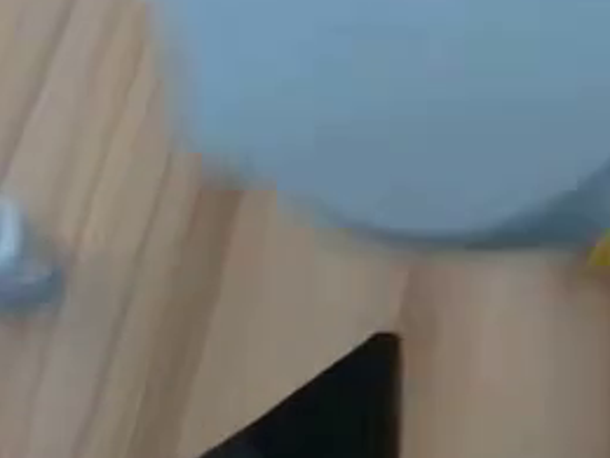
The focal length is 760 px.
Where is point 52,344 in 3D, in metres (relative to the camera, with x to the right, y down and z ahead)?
(-0.139, 0.066, 0.469)

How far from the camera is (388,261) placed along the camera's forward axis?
0.467m

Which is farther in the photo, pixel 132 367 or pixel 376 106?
pixel 132 367

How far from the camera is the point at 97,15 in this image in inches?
22.11

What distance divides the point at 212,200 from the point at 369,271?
0.108 metres

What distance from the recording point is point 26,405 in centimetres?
45.6

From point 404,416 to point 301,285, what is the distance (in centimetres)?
10.0

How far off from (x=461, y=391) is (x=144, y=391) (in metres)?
0.178

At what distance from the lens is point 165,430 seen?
1.449 feet

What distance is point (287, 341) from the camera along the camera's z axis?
45.4cm

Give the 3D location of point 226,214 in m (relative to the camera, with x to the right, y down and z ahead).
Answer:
(-0.045, -0.009, 0.491)

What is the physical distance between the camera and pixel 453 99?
0.175 ft

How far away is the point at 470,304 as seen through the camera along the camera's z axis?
451 mm

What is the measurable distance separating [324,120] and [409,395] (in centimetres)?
39.5

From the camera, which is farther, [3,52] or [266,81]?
[3,52]

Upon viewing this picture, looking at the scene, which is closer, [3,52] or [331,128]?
[331,128]

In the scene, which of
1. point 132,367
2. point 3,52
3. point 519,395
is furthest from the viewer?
point 3,52

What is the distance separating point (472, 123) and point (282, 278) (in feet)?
1.374

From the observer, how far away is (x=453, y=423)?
0.424 metres

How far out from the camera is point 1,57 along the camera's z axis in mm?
553

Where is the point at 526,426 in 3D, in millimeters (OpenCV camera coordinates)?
(126, 113, 418)

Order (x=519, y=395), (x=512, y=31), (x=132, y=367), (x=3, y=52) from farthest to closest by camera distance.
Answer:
(x=3, y=52)
(x=132, y=367)
(x=519, y=395)
(x=512, y=31)

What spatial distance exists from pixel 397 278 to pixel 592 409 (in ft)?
0.458
